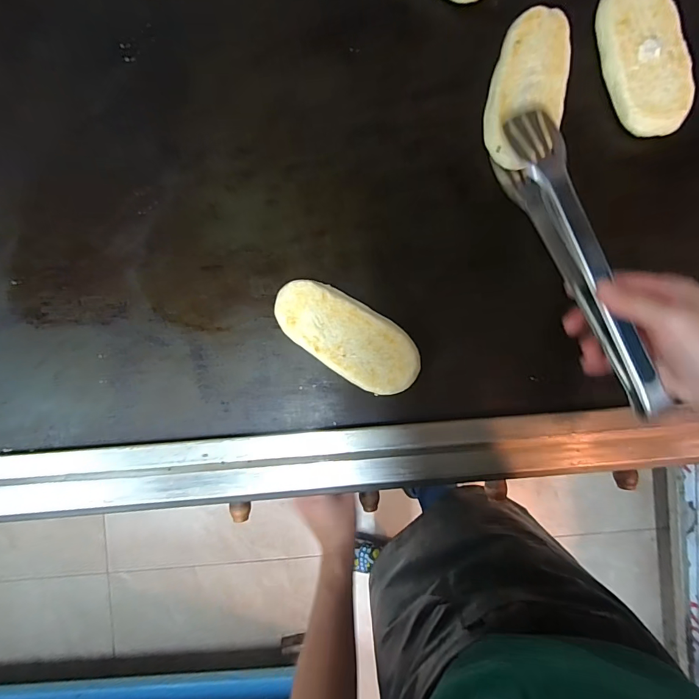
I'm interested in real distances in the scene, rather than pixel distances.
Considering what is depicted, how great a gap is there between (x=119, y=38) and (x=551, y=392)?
0.54 meters

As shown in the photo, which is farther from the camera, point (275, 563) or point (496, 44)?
point (275, 563)

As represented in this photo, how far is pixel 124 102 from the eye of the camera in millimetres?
380

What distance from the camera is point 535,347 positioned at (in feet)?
1.21

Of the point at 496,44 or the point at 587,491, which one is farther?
the point at 587,491

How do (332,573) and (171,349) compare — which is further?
(332,573)

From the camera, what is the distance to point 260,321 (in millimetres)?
379

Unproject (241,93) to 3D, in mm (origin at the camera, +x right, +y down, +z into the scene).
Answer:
(-108, -255, 386)

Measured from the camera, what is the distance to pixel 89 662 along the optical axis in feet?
4.59

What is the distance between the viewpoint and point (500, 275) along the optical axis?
14.37 inches

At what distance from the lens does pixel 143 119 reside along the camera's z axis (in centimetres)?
38.1

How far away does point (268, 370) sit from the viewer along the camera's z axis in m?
0.38

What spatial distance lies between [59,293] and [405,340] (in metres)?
0.34

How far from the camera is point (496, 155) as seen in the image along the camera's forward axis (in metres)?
0.36

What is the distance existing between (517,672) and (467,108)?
467 millimetres

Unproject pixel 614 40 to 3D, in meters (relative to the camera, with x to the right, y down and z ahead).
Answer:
(0.244, -0.284, 0.357)

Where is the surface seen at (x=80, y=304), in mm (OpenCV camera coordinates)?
(-265, -44, 382)

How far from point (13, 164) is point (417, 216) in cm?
39.4

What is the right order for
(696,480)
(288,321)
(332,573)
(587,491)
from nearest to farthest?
(288,321)
(332,573)
(696,480)
(587,491)

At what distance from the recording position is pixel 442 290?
1.222 feet

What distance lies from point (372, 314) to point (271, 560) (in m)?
1.33

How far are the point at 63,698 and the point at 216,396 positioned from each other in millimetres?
1638

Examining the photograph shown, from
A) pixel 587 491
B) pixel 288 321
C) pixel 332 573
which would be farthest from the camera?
pixel 587 491
